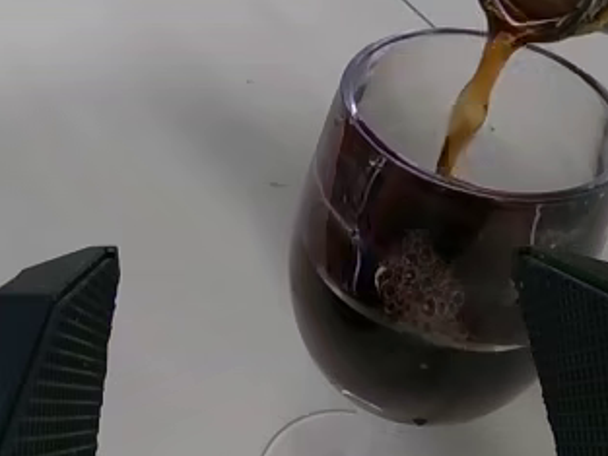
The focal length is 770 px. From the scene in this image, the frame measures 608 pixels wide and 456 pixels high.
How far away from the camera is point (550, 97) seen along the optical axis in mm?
182

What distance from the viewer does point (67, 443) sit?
0.247 ft

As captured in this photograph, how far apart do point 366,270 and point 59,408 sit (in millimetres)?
104

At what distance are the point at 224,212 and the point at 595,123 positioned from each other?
0.742 feet

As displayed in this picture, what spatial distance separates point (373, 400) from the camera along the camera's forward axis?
19.3 centimetres

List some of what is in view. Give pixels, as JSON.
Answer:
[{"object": "drink", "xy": [474, 99]}]

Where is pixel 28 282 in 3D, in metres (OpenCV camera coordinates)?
(-0.031, 0.006, 0.083)

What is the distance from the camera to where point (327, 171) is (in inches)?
6.84

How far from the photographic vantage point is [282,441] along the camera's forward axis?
0.959 ft

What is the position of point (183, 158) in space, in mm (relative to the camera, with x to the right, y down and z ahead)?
(-64, -37, 400)

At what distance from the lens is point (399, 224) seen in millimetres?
160

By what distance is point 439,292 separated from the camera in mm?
163

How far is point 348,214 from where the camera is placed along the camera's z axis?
16.9 centimetres
